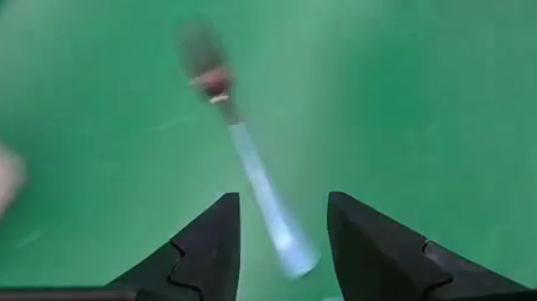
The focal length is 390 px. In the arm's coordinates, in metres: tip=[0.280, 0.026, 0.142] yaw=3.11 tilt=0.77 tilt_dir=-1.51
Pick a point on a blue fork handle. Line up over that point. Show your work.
Blue fork handle: at (297, 252)
Spot straight below the gripper: (286, 268)
Offset right in the image ≈ 0.008 m
Offset up in the image ≈ 0.010 m
Image right, in the arm's axes = (cos(yaw), sin(yaw)) = (cos(3.11), sin(3.11)) = (-1.000, 0.032)
Image up, in the arm's axes = (-sin(yaw), cos(yaw)) = (-0.032, -1.000)
Move = offset right × image right + offset up × image up = 0.008 × (-1.000, 0.032) + 0.010 × (-0.032, -1.000) = (-0.008, -0.010) m
Goal = tip + move = (0.280, 0.026) + (-0.008, -0.010) = (0.272, 0.016) m
Distance to move = √((-0.008)² + (-0.010)²) = 0.013 m
Lined up already (within 0.02 m)? 0.013 < 0.02, so yes
